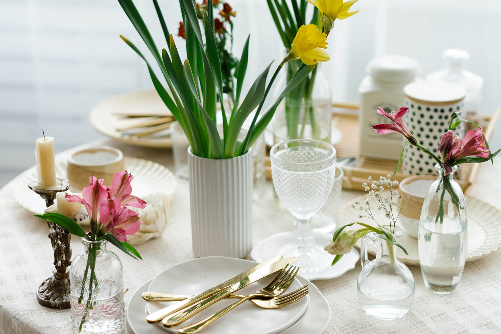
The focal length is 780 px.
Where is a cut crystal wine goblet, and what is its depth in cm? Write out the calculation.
Position in the image: (303, 193)
Opposite edges: (300, 139), (308, 272)
Apparent size = √((308 - 300)² + (272 - 139)²) = 133 px
Physical size ≈ 17.2 cm
Depth = focal length · physical size / apparent size = 780 · 17.2 / 133 = 100.9 cm
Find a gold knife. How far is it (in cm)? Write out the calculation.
Position in the image: (205, 293)
Opposite edges: (146, 320), (281, 256)
Apparent size = √((281 - 146)² + (320 - 256)²) = 149 px
Physical size ≈ 16.6 cm
Depth = focal length · physical size / apparent size = 780 · 16.6 / 149 = 86.9 cm
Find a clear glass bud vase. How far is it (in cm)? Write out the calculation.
Position in the image: (443, 234)
Opposite edges: (441, 293), (443, 169)
Apparent size = √((443 - 441)² + (293 - 169)²) = 124 px
Physical size ≈ 14.8 cm
Depth = focal length · physical size / apparent size = 780 · 14.8 / 124 = 93.1 cm
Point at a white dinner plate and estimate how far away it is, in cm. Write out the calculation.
Position in the image: (215, 275)
Opposite edges: (153, 279), (299, 316)
Apparent size = √((299 - 153)² + (316 - 279)²) = 151 px
Physical size ≈ 17.4 cm
Depth = focal length · physical size / apparent size = 780 · 17.4 / 151 = 89.9 cm
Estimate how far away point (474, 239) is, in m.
1.05
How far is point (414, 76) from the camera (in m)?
1.30
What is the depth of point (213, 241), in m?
1.01
